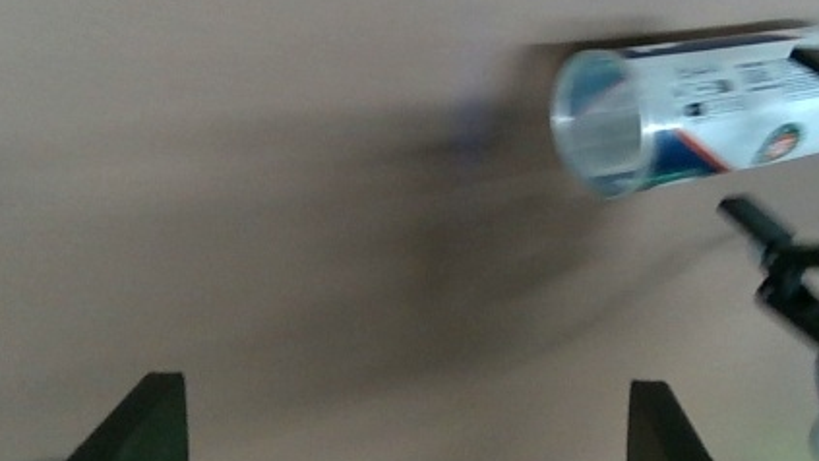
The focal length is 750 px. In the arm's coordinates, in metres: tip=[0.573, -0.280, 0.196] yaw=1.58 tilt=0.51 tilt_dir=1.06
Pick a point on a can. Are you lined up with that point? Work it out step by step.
Can: at (699, 105)
Spot straight below the gripper: (235, 149)
Offset right in the picture ≈ 0.202 m
Offset up in the picture ≈ 0.009 m
Picture right, in the arm's axes = (cos(yaw), sin(yaw)) = (cos(1.58), sin(1.58)) = (-0.009, 1.000)
Picture up, in the arm's axes = (-sin(yaw), cos(yaw)) = (-1.000, -0.009)
Move = offset right × picture right + offset up × picture up = 0.202 × (-0.009, 1.000) + 0.009 × (-1.000, -0.009) = (-0.011, 0.202) m
Target = tip + move = (0.573, -0.280) + (-0.011, 0.202) = (0.562, -0.078) m
Length of the move = √((-0.011)² + 0.202²) = 0.202 m
Lined up (within 0.02 m)? 0.202 ≥ 0.02, so no
